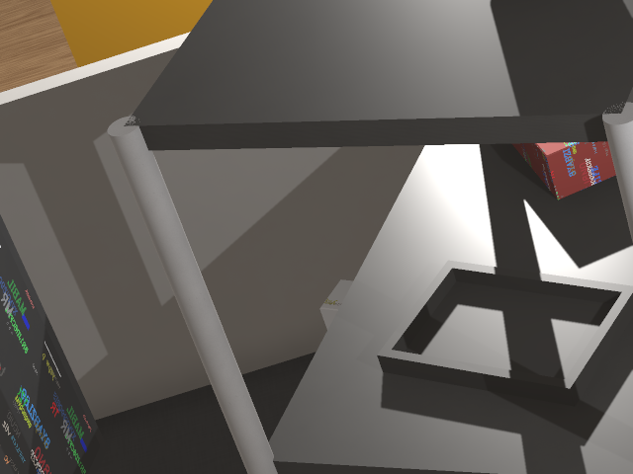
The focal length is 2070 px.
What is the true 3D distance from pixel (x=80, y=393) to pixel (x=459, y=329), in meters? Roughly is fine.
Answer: 0.4 m.
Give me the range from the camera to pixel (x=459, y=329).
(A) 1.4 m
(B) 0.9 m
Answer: A
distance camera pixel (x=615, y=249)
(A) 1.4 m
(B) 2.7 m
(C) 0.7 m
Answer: A
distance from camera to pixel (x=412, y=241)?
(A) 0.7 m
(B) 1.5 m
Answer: B
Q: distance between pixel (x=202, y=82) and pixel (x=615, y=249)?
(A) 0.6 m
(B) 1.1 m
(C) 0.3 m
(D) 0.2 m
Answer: C
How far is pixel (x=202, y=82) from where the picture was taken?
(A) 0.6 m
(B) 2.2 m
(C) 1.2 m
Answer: C
